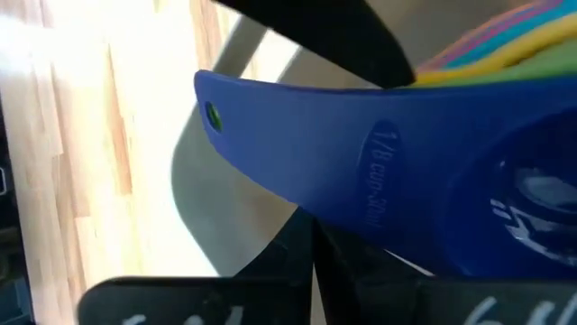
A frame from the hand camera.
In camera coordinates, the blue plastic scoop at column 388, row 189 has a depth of 8 cm.
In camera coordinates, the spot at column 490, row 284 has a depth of 4 cm.
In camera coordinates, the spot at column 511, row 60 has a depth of 8 cm.
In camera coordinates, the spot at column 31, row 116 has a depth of 39 cm.
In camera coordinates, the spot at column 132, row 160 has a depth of 28 cm.
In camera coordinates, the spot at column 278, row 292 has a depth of 4 cm.
